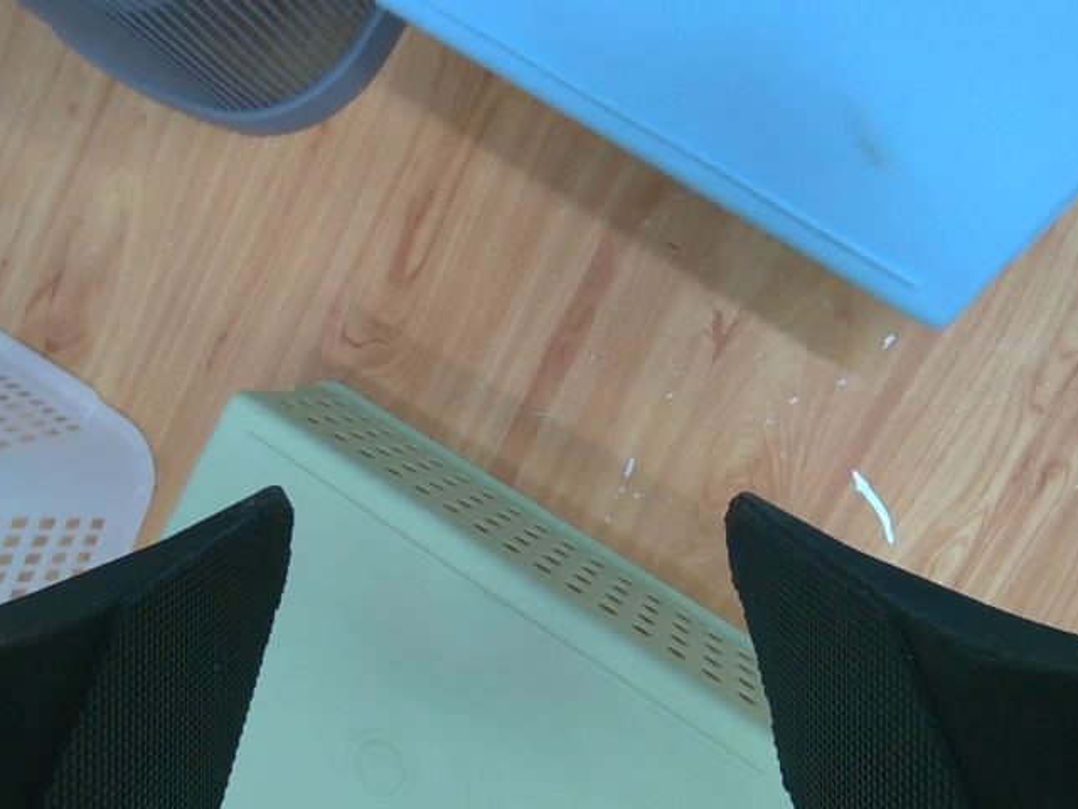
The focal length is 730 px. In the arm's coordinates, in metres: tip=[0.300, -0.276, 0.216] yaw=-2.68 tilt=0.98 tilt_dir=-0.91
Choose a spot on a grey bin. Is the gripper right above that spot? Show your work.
Grey bin: pixel (256, 63)
Going straight down, the gripper lands at: (630, 487)
Error right in the picture ≈ -0.169 m
Error up in the picture ≈ 0.198 m
Picture right, in the arm's axes = (cos(yaw), sin(yaw)) = (cos(-2.68), sin(-2.68)) = (-0.895, -0.445)
Picture up, in the arm's axes = (-sin(yaw), cos(yaw)) = (0.445, -0.895)
Move = error right × picture right + error up × picture up = -0.169 × (-0.895, -0.445) + 0.198 × (0.445, -0.895) = (0.239, -0.102) m
Target = tip + move = (0.300, -0.276) + (0.239, -0.102) = (0.539, -0.378) m
Distance to move = √(0.239² + (-0.102)²) = 0.260 m
Lined up (within 0.02 m)? 0.260 ≥ 0.02, so no
